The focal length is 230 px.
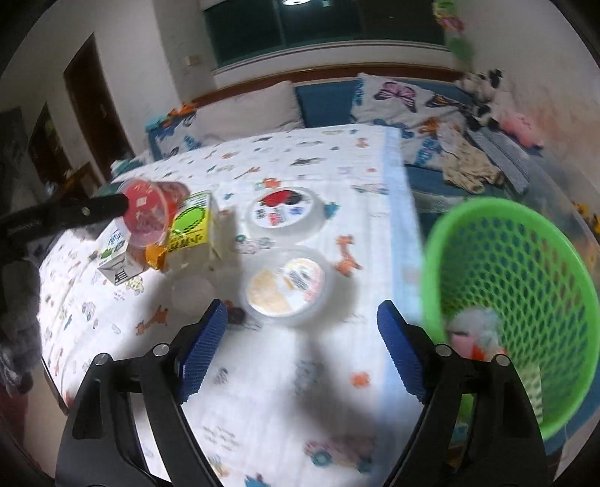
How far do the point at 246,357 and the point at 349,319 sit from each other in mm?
87

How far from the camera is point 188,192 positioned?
319mm

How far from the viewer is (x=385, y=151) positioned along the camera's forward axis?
36.7cm

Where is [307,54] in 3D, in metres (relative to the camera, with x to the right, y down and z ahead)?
(0.044, -1.495, 1.394)

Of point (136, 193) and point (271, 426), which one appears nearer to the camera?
point (271, 426)

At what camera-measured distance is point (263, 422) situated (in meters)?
0.123

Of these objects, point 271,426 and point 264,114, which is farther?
point 264,114

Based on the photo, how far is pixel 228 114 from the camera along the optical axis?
106.9 centimetres

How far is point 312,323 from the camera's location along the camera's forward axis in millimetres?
175

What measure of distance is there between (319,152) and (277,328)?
32.9cm

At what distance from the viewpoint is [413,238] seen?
0.214 metres

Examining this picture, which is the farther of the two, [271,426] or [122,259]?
[122,259]

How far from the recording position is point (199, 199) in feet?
0.876

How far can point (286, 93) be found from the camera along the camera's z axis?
1016 millimetres

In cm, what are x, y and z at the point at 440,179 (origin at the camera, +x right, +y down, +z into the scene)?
(55.3, -24.9, 78.4)

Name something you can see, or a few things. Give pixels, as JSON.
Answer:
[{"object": "green perforated plastic basket", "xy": [525, 284]}]

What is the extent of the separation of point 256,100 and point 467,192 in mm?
1068

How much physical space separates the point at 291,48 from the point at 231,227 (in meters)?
1.906
